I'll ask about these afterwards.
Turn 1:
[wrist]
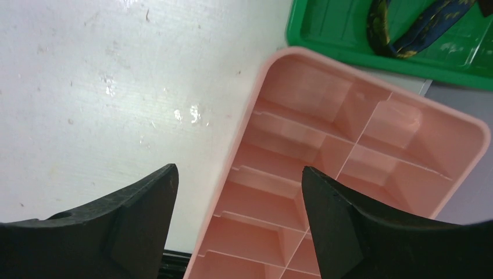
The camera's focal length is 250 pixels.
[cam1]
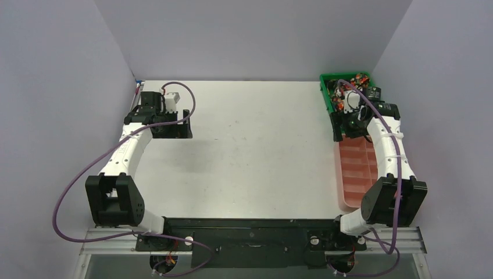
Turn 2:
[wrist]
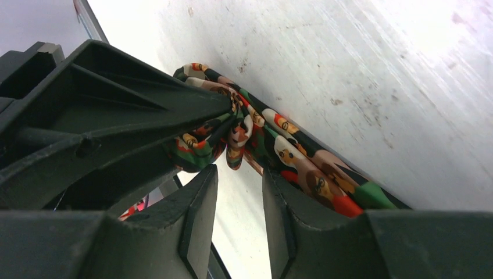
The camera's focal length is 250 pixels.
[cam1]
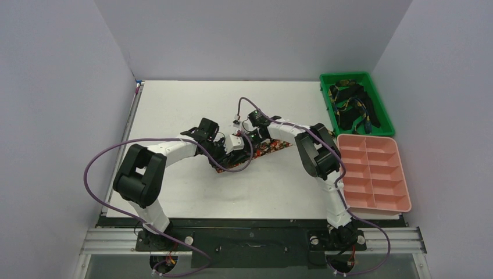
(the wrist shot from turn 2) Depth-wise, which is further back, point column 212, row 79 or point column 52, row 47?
Point column 212, row 79
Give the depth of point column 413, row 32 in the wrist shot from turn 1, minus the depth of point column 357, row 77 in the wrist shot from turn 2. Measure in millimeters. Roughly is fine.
172 mm
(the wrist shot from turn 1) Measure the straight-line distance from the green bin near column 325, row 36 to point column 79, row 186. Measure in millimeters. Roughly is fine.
About 364 mm
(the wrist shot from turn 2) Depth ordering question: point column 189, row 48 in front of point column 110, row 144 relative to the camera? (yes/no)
No
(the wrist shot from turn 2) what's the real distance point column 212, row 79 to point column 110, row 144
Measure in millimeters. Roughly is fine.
About 82 mm
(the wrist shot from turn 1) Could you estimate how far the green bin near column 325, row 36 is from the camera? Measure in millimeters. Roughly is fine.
About 278 mm
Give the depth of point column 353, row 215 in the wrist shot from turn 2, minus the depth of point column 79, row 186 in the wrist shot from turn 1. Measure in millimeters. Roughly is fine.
-235 mm
